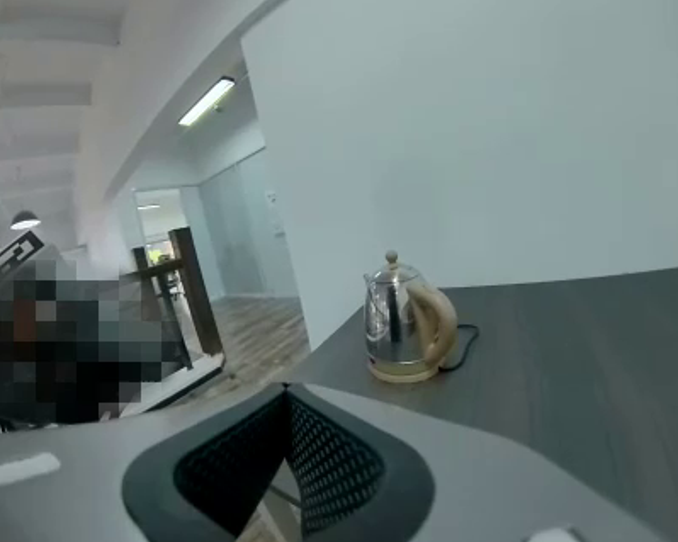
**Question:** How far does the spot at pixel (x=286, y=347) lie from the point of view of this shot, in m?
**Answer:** approx. 2.281 m

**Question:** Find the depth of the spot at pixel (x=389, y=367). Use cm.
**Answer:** approx. 48.0 cm

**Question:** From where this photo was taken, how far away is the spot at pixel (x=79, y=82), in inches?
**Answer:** approx. 73.7 in

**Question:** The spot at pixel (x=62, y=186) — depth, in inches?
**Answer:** approx. 133.7 in

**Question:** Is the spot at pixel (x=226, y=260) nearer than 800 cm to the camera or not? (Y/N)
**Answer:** Y

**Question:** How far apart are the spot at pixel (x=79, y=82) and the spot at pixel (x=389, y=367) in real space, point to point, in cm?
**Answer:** approx. 466.8 cm

